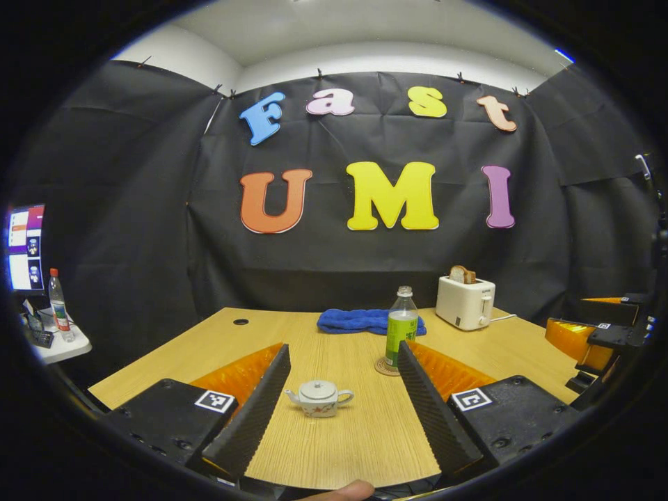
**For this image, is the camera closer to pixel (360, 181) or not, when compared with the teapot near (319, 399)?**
No

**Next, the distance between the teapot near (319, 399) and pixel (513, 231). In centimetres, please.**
92.6 cm

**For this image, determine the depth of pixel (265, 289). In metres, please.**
0.828 m

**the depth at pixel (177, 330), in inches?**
28.6 in

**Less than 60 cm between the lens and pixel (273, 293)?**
No

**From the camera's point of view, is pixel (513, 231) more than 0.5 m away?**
Yes

